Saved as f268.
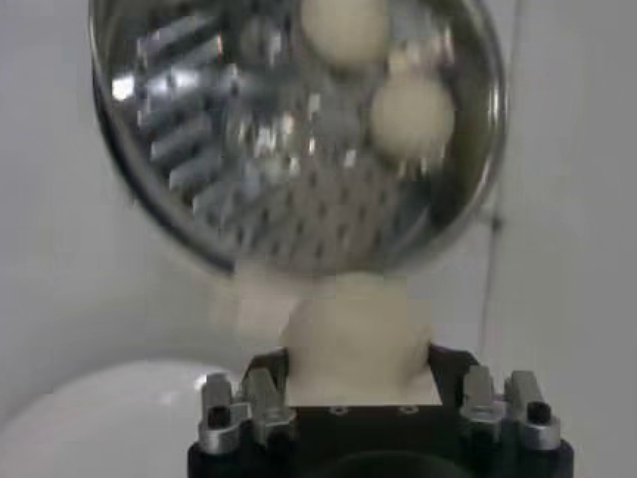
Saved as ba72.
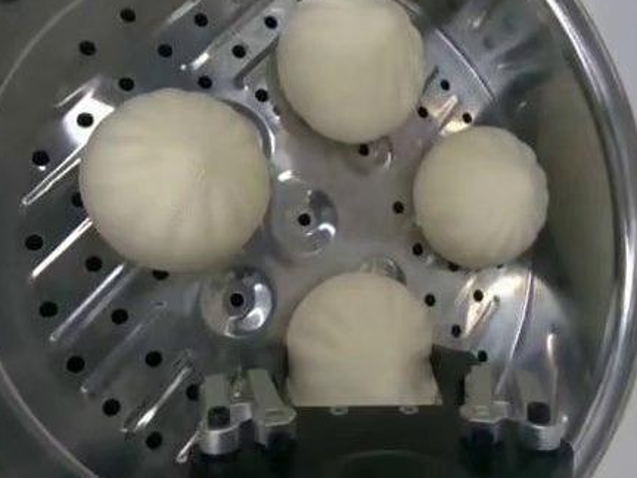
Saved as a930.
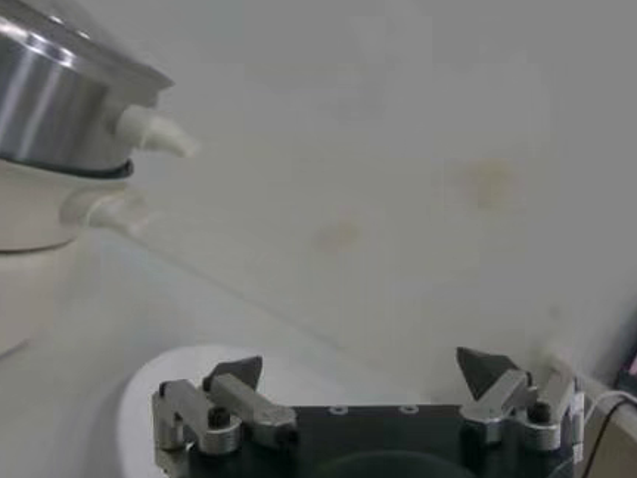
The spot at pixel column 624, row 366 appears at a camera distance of 73.1cm.
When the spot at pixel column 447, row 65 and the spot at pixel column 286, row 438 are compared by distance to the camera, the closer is the spot at pixel column 286, row 438.
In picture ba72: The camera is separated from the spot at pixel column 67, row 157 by 21.5cm.
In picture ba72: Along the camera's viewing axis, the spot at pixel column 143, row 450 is 20.3cm out.
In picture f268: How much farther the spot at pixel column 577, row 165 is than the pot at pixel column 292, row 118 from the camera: 17.3cm.
